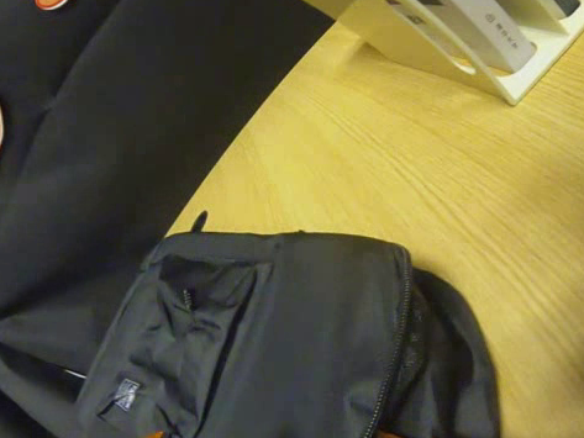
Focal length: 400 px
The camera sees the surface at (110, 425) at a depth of 0.34 m.
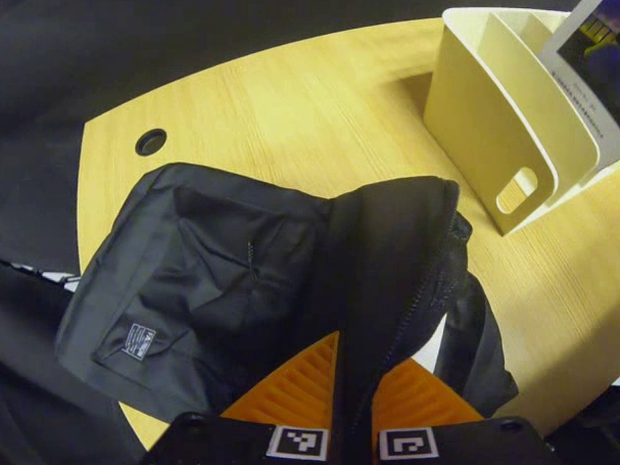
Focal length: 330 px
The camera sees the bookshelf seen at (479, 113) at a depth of 0.30 m.
